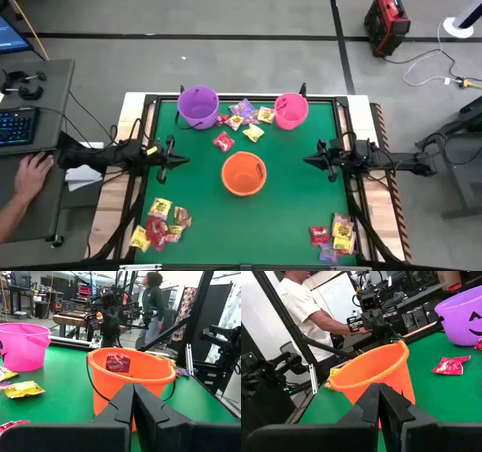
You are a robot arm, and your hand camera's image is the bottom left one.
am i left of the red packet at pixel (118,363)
no

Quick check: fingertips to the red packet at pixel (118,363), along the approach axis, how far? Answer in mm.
266 millimeters

